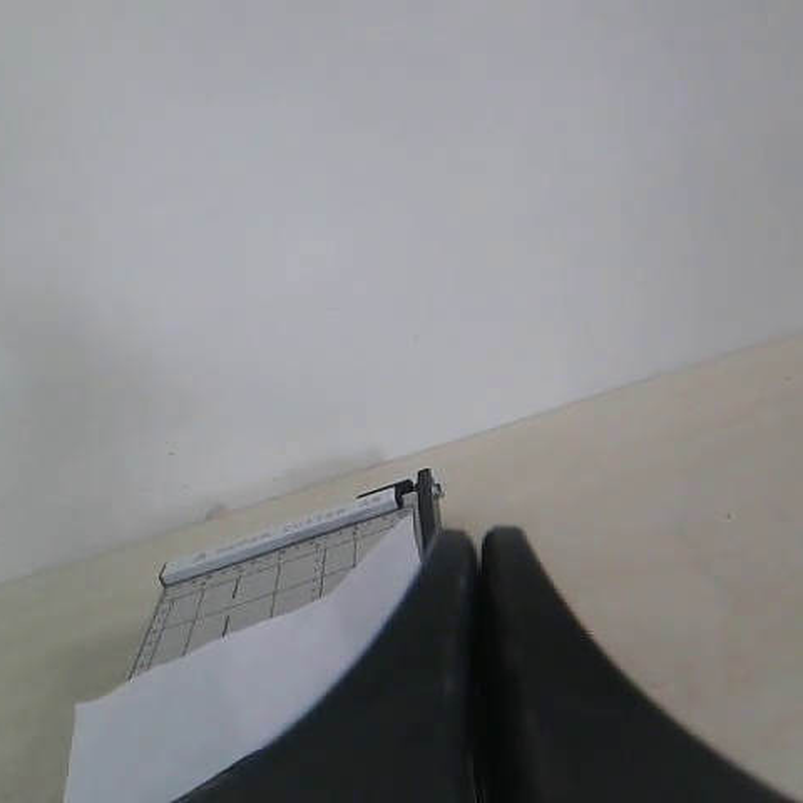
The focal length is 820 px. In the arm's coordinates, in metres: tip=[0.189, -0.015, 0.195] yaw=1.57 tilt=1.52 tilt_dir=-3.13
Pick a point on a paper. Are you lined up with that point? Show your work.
Paper: pixel (194, 715)
Going straight down, the gripper lands: below the image
Error right in the image ≈ -0.208 m
Error up in the image ≈ 0.222 m
Image right, in the arm's axes = (cos(yaw), sin(yaw)) = (cos(1.57), sin(1.57)) = (0.001, 1.000)
Image up, in the arm's axes = (-sin(yaw), cos(yaw)) = (-1.000, 0.001)
Move = error right * image right + error up * image up = -0.208 * (0.001, 1.000) + 0.222 * (-1.000, 0.001) = (-0.222, -0.208) m
New position = tip + move = (0.189, -0.015) + (-0.222, -0.208) = (-0.033, -0.223) m
Length of the move = sqrt((-0.222)^2 + (-0.208)^2) = 0.304 m
Lined up (within 0.02 m)? 0.304 >= 0.02, so no
